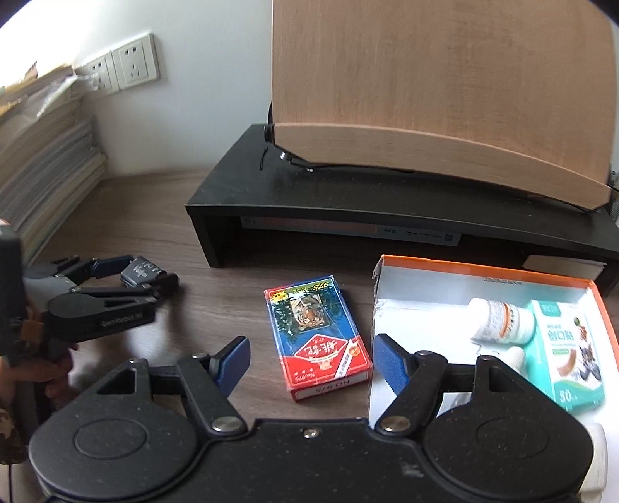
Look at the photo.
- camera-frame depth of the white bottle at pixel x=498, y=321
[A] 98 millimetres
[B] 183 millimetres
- [B]
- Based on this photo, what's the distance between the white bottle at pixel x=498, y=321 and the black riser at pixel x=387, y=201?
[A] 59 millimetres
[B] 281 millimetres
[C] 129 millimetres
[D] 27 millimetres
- [C]
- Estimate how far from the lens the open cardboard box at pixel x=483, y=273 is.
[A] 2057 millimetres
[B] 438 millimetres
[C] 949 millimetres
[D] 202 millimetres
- [D]
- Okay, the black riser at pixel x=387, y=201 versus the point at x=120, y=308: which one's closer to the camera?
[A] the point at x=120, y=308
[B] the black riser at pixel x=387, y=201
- [A]
